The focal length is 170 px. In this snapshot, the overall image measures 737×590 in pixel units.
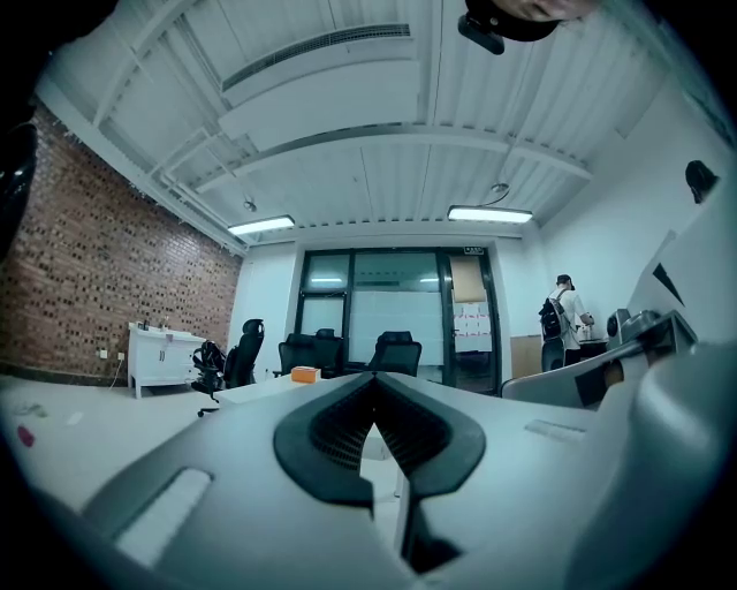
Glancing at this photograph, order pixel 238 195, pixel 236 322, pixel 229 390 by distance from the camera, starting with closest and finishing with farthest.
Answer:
pixel 229 390, pixel 238 195, pixel 236 322

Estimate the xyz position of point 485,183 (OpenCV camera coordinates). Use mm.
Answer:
(1479, -1369, 1797)

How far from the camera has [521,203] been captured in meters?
1.94

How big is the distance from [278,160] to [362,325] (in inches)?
97.42

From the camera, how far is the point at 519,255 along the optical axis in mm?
2390

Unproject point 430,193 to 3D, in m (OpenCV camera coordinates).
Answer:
(0.797, -1.302, 2.095)

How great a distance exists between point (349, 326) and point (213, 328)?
2.43 meters

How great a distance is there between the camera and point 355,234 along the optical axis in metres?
2.76

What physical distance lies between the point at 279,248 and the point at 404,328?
2.69m

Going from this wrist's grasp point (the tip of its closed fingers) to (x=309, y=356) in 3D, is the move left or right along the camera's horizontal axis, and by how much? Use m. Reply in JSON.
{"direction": "left", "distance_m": 0.782}

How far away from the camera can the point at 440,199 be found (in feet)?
7.19

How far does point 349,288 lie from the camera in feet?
9.65

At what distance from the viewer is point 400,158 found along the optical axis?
5.334 ft

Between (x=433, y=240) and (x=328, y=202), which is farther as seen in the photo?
(x=433, y=240)

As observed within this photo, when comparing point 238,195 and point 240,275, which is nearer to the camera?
point 238,195

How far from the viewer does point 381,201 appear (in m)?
2.30

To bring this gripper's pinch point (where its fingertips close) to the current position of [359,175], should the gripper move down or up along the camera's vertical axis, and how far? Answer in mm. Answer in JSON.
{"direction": "up", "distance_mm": 1435}

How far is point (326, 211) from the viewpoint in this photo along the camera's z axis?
2513 mm

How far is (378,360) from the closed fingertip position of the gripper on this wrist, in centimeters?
185.0

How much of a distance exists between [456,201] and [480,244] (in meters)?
1.02

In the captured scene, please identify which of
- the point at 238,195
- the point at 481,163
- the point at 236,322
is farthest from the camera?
the point at 236,322

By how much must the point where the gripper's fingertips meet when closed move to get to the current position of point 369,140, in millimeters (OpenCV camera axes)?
(-24, -1381, 1147)

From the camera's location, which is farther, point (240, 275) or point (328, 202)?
point (240, 275)

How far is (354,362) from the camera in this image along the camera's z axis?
2.63 metres

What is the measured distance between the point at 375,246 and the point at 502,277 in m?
2.18

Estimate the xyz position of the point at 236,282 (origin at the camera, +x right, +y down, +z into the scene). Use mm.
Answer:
(-2656, -132, 2936)

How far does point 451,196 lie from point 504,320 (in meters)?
2.02
